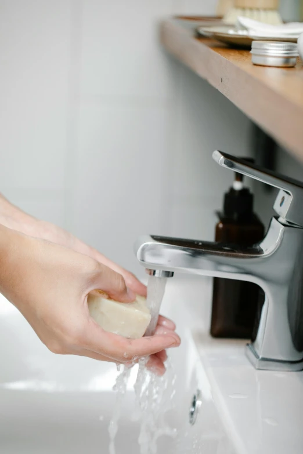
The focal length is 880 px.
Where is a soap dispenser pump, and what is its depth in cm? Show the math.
Position in the image: (233, 291)
Opposite edges: (233, 337), (247, 159)
Size in pixels = √((247 − 233)² + (337 − 159)²) = 179 px
True size ≈ 21.7 cm
Depth = focal length × true size / size in pixels = 880 × 21.7 / 179 = 106.7 cm
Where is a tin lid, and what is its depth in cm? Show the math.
Position in the image: (274, 48)
Opposite edges: (251, 47), (297, 50)
Size in pixels = √((297 − 251)² + (50 − 47)²) = 46 px
True size ≈ 4.7 cm
Depth = focal length × true size / size in pixels = 880 × 4.7 / 46 = 89.9 cm
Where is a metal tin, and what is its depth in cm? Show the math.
Position in the image: (274, 53)
Opposite edges: (251, 52), (298, 54)
Size in pixels = √((298 − 251)² + (54 − 52)²) = 47 px
True size ≈ 4.8 cm
Depth = focal length × true size / size in pixels = 880 × 4.8 / 47 = 89.9 cm
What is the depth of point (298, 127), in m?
0.688
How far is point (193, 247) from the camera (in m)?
0.942
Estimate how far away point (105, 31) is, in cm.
157.3
